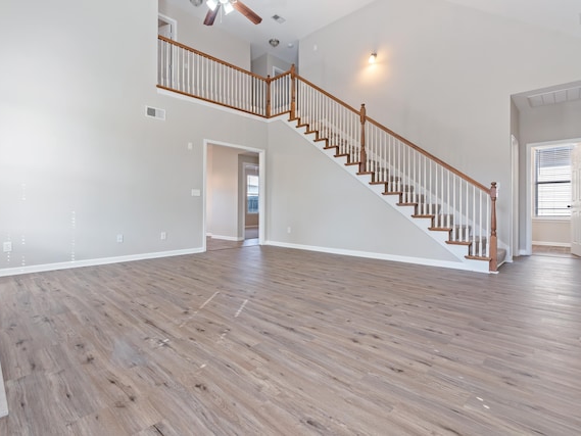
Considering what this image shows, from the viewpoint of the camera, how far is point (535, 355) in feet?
6.07

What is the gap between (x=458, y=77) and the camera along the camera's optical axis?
210 inches

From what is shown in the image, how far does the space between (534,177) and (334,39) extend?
611 centimetres

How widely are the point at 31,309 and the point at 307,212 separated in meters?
4.60

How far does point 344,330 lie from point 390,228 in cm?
323

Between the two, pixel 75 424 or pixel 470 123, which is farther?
pixel 470 123

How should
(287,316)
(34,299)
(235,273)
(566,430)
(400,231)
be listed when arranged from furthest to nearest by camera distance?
(400,231) → (235,273) → (34,299) → (287,316) → (566,430)

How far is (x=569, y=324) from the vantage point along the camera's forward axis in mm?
2353

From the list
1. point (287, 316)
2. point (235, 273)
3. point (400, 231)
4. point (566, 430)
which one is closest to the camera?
point (566, 430)

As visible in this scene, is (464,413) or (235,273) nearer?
(464,413)

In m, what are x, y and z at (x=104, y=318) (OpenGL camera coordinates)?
(-1.48, -0.80, -2.51)

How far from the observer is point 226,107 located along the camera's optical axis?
636 cm

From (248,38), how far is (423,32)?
14.6ft

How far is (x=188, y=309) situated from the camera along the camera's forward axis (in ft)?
8.90

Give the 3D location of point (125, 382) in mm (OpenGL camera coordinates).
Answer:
(-837, -834, -1587)

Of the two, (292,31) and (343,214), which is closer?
(343,214)

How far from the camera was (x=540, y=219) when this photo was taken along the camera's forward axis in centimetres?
755

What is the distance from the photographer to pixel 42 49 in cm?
432

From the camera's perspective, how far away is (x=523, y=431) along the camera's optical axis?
1.22m

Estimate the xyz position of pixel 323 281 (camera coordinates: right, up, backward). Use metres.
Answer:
(0.40, -0.77, -3.76)

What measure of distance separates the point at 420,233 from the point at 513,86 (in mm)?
2743

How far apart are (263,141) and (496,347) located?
6078 mm

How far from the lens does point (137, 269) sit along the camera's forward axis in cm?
448
